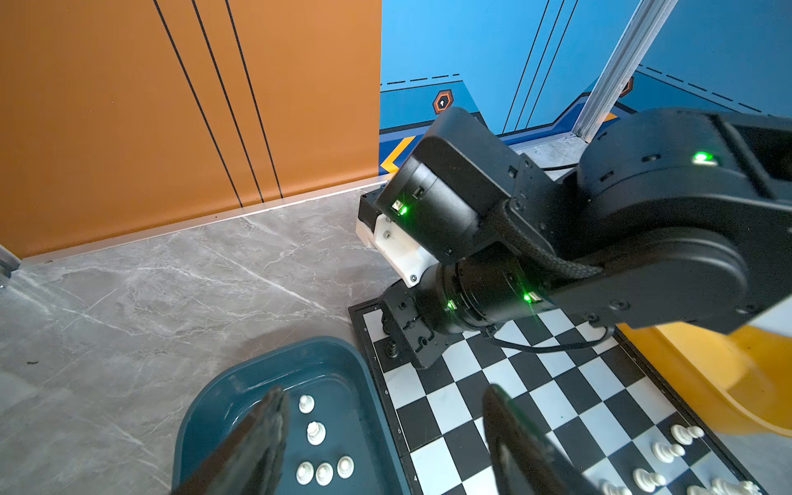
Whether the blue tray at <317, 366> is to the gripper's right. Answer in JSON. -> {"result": false}
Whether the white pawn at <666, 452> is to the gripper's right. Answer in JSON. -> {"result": true}
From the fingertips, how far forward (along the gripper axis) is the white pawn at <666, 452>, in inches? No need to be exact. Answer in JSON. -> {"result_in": 4}
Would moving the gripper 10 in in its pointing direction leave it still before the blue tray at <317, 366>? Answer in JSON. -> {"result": false}
